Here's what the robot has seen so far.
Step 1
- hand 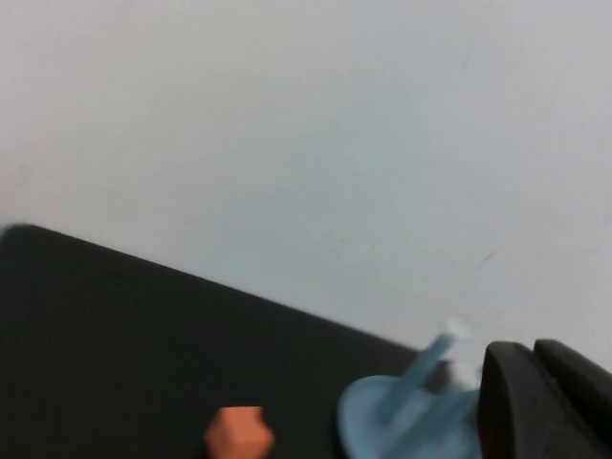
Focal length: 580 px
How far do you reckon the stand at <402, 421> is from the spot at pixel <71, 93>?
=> Approximately 19.8in
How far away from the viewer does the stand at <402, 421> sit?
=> Approximately 25.8in
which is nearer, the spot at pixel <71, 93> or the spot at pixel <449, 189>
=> The spot at pixel <71, 93>
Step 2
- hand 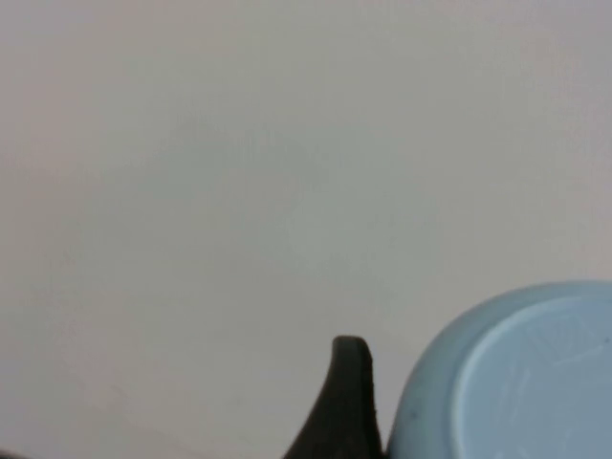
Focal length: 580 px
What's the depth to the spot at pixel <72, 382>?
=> Approximately 26.7in
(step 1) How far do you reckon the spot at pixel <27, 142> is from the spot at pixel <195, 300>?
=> Approximately 10.1in
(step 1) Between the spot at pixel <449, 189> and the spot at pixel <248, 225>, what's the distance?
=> Approximately 9.8in
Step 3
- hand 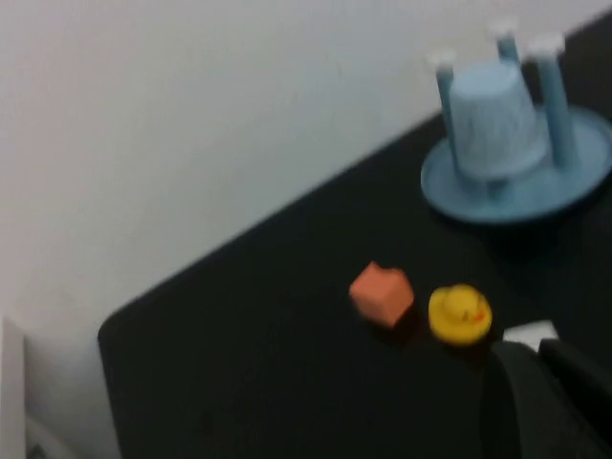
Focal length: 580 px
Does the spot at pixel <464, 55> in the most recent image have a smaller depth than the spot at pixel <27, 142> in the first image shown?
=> Nope
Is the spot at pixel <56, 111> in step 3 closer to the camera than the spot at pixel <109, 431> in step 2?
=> Yep
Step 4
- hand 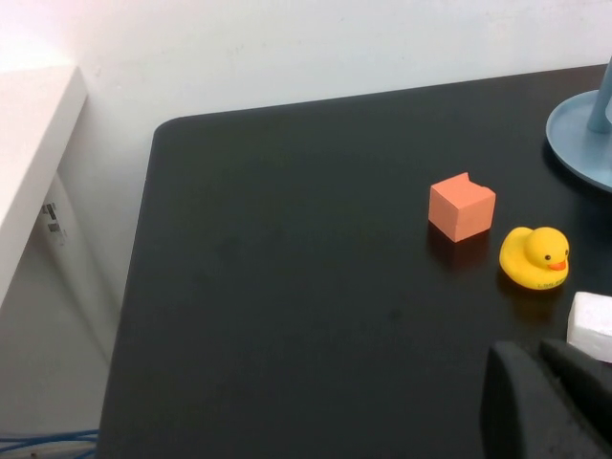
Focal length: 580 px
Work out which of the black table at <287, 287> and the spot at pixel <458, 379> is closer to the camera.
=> The spot at pixel <458, 379>
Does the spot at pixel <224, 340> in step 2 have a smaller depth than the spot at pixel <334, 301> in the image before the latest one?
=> Nope
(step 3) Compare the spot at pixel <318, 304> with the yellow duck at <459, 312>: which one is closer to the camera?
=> The yellow duck at <459, 312>
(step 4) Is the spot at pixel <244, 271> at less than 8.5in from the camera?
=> Nope
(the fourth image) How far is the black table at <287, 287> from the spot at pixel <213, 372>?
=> Approximately 3.6in
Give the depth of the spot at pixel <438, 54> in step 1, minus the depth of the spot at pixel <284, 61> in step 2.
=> 4.3in
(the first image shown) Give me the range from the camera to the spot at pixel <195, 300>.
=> Approximately 27.7in
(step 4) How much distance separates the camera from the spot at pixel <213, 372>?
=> Approximately 15.7in
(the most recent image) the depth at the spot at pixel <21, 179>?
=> Approximately 19.2in
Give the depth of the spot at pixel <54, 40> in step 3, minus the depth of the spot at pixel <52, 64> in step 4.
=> -3.3in
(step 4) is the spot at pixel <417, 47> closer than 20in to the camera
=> Nope
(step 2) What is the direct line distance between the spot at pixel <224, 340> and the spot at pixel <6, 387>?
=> Approximately 9.6in
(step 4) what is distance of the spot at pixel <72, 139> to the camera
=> Approximately 27.7in
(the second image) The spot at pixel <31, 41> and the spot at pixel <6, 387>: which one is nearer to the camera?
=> The spot at pixel <31, 41>
